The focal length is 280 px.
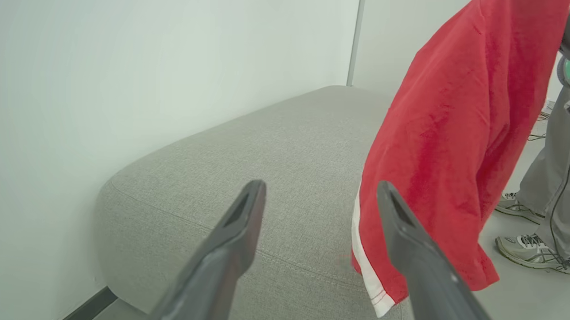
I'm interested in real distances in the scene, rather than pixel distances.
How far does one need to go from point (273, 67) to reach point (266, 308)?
0.752m

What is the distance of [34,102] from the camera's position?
414 mm

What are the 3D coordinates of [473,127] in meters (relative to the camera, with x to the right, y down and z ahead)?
(0.145, -0.026, 0.200)

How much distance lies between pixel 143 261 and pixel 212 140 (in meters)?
0.253

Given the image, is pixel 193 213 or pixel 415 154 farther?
pixel 193 213

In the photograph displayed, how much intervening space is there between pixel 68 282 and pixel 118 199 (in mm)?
227

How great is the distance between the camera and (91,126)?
0.492 m

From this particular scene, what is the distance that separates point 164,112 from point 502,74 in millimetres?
586

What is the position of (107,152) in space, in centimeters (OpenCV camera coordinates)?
(-31.3, -1.2, 52.8)

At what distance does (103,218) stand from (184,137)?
0.271 metres

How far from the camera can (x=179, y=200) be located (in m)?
0.429

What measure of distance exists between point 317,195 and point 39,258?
1.523 feet

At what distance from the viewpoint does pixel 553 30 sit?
181 millimetres

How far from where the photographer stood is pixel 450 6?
127.7 centimetres

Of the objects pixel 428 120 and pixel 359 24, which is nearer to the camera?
pixel 428 120

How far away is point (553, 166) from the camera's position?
30.76 inches

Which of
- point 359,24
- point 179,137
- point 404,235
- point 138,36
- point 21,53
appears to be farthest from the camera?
point 359,24

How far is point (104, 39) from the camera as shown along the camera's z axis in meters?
0.474

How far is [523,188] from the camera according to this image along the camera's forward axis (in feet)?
3.023

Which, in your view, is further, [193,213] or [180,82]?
[180,82]

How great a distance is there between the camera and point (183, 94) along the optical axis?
2.112 feet

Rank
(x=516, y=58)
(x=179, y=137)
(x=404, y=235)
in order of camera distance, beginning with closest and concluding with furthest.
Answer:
1. (x=404, y=235)
2. (x=516, y=58)
3. (x=179, y=137)

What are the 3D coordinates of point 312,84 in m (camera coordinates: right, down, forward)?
(0.126, -0.332, 1.241)
